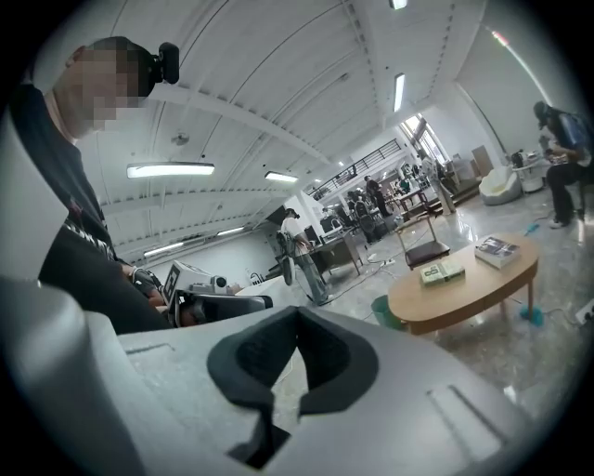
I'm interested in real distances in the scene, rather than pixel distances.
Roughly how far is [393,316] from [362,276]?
140.7 centimetres

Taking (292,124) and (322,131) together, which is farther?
(322,131)

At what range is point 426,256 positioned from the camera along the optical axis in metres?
0.972

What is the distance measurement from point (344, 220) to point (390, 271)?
3.353m

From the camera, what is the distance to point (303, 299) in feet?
8.484

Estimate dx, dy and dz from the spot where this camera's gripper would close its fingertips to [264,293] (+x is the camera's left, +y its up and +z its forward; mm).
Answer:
(560, -893, 2128)

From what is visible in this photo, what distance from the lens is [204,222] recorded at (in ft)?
13.069

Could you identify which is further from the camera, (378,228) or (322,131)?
(378,228)

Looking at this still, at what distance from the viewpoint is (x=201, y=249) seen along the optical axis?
4.437 m

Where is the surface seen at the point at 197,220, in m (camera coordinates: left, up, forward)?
(2.970, 0.489, 3.608)

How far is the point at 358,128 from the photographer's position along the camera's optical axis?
299.0 cm

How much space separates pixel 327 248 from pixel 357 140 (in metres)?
3.397

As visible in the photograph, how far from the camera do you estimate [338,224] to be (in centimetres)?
468.5

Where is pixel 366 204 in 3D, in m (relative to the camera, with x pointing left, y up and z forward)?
(-1.788, 0.844, 3.390)

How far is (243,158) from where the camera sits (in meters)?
2.381

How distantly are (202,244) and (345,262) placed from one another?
187.30 inches

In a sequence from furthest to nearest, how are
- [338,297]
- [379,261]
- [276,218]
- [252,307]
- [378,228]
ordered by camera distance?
[276,218] → [378,228] → [379,261] → [338,297] → [252,307]

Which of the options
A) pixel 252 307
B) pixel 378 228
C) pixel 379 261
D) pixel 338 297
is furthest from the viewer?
pixel 378 228

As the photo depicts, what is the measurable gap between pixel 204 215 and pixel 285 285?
304.5 cm

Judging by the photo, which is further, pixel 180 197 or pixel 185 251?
pixel 185 251

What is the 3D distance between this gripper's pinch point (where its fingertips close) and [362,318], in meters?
1.609

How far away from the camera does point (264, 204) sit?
5.190m

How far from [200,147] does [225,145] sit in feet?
1.316

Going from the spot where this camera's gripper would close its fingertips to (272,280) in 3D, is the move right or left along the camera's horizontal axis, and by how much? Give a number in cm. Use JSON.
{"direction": "left", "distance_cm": 51.2}

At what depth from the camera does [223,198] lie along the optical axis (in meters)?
3.042

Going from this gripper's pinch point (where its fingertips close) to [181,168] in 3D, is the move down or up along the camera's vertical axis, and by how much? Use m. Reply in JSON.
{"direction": "up", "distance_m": 0.958}

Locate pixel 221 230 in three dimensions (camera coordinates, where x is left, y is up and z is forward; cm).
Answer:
(273.6, 25.9, 465.0)
